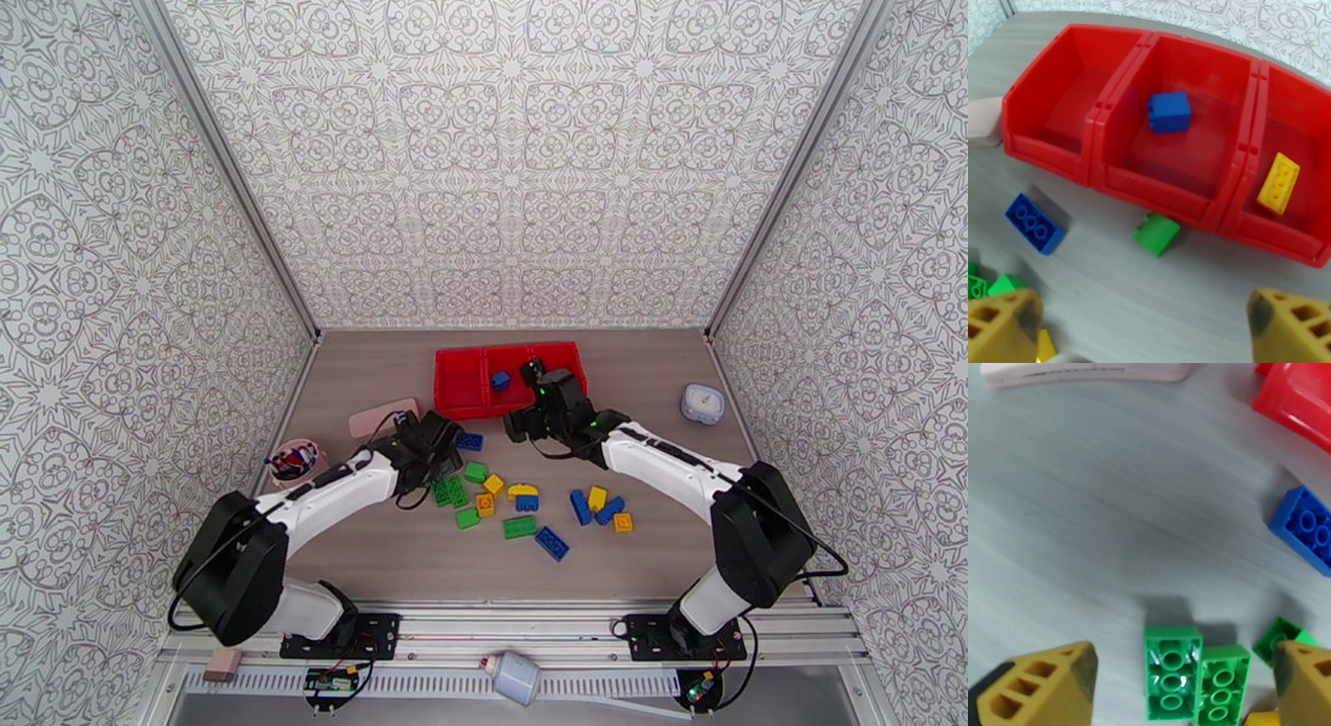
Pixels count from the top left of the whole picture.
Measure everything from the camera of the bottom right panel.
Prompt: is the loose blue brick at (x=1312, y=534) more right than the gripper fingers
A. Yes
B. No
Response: A. Yes

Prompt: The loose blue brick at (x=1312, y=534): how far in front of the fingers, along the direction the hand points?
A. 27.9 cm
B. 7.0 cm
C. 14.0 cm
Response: B. 7.0 cm

